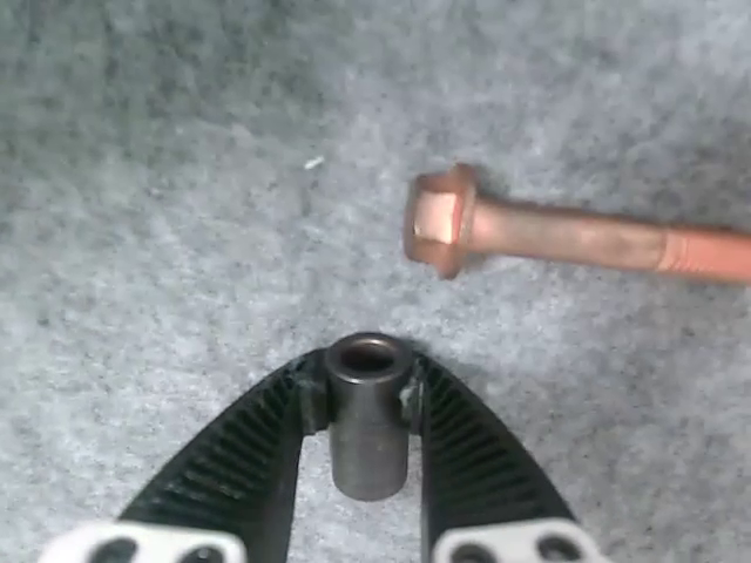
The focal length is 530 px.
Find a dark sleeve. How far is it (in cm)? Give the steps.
Location: (366, 440)
Endpoints: (329, 417), (410, 417)
Apparent size = 410 - 329 = 81 px
Actual size ≈ 1.8 cm
Depth = focal length · actual size / apparent size = 530 · 1.8 / 81 = 11.8 cm
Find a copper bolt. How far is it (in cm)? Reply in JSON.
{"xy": [552, 235], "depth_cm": 9.5}
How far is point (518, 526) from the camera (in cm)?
7.7
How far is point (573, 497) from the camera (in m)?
0.137
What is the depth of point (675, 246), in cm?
9.6
